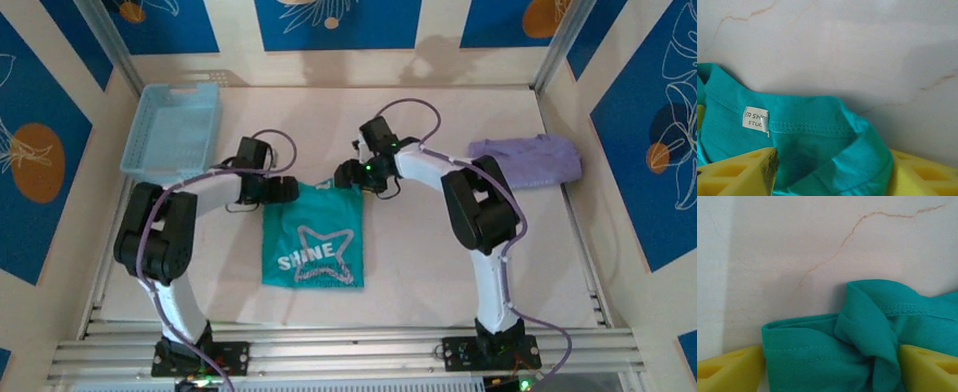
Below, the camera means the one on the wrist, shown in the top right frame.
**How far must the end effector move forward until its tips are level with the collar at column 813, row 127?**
Approximately 0.008m.

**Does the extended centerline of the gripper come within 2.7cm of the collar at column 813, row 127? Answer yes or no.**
Yes.

